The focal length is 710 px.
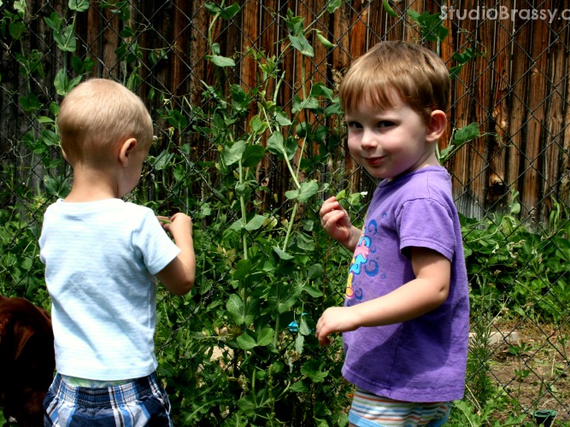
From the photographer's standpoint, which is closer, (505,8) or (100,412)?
(100,412)

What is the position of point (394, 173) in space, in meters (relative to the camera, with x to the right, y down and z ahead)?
(0.33, -0.12, 2.12)

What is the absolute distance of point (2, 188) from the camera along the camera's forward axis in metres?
5.29

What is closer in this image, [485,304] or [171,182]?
[171,182]

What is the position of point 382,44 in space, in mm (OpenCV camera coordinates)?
(297, -514, 2176)

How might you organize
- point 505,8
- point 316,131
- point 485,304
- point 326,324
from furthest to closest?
point 505,8, point 485,304, point 316,131, point 326,324

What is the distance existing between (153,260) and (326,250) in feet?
3.02

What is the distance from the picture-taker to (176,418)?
114 inches

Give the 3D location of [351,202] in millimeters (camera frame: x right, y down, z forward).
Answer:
(246, -39, 2637)

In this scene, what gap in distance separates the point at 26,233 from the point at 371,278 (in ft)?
5.89

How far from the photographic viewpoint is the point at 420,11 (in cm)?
520

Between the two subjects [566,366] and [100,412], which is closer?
[100,412]

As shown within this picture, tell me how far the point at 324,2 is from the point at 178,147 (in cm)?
258

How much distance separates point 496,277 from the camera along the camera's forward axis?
4851 millimetres

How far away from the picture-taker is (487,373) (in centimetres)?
389

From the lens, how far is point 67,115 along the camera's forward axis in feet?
6.65

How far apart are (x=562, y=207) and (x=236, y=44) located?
9.62ft

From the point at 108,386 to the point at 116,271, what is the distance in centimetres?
33

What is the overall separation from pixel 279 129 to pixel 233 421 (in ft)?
3.81

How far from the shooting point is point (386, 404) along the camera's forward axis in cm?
208

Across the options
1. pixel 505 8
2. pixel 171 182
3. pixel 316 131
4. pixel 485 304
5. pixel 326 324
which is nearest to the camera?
pixel 326 324

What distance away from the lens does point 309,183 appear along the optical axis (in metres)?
2.60

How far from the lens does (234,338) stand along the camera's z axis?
2707mm
